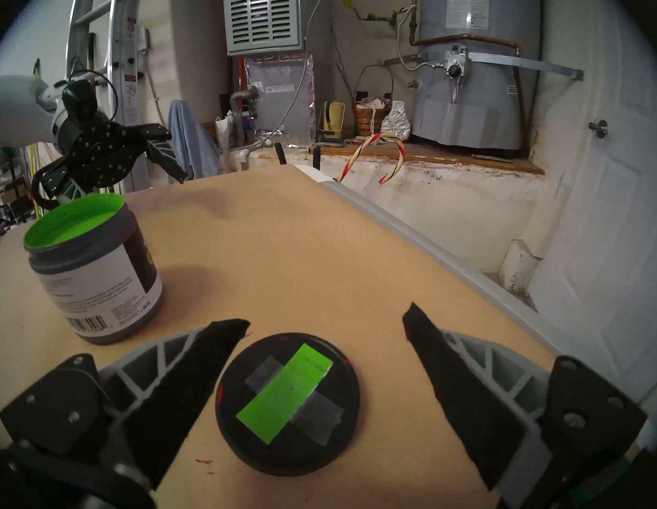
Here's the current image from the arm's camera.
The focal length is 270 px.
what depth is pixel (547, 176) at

43.2 in

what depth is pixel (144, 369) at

2.5 in

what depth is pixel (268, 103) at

51.6 in

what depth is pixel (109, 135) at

9.5 in

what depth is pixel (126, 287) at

5.7 in

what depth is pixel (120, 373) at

2.3 in

